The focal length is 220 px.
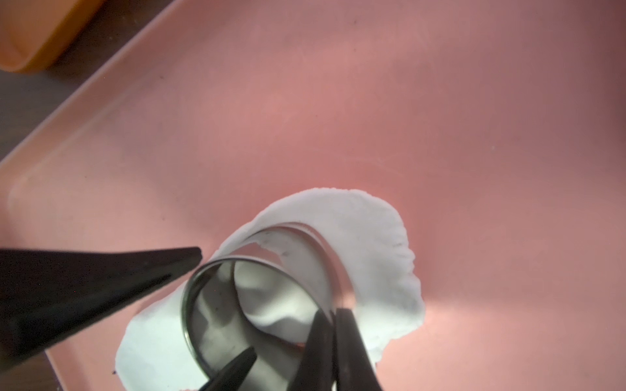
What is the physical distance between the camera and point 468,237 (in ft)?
0.340

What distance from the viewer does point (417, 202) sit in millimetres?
106

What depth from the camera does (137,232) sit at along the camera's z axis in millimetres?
153

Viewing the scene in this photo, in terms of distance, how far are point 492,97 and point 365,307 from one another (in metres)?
0.112

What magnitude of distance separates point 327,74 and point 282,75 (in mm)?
23

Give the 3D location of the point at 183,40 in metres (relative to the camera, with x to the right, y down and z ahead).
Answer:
(-0.075, -0.081, 0.122)

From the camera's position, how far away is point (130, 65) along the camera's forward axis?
0.133 metres

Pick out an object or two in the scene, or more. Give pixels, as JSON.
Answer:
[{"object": "ring cutter", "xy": [216, 325]}]

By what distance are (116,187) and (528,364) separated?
258mm

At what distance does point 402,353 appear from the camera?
12.2 centimetres

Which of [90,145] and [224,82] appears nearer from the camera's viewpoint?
[224,82]

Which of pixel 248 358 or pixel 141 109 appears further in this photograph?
pixel 141 109

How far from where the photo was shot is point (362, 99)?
0.341ft

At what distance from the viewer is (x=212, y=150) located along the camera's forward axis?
12.9 cm

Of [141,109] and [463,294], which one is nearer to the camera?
[463,294]

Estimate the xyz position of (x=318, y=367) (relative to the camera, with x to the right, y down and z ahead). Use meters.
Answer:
(0.000, 0.046, 0.064)

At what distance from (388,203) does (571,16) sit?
0.309 ft

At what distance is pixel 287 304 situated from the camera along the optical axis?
0.127m
